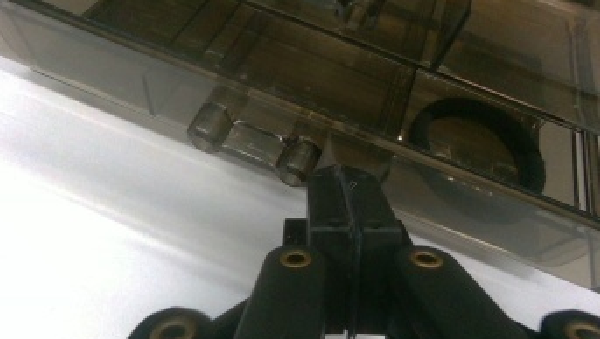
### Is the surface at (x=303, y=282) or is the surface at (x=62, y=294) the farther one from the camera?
surface at (x=62, y=294)

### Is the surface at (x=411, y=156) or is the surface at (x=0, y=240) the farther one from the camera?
surface at (x=0, y=240)

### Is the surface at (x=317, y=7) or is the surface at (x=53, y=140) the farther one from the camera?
surface at (x=53, y=140)

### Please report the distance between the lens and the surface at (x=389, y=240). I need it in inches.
2.9

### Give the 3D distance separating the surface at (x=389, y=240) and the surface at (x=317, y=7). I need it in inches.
2.2

